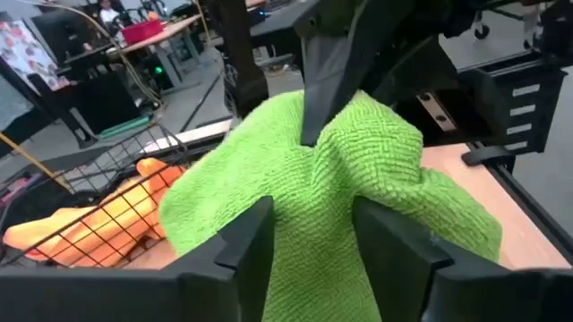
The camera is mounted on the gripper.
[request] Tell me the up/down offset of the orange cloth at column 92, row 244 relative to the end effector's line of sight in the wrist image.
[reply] Down by 19.9 centimetres.
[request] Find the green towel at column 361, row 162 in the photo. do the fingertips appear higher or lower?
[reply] Lower.
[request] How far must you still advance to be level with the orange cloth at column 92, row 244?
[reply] 25.7 centimetres.
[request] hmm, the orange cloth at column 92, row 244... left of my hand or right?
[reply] Left.
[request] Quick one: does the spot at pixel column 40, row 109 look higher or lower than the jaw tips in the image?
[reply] Higher.
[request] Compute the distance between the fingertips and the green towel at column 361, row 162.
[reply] 2.6 centimetres.
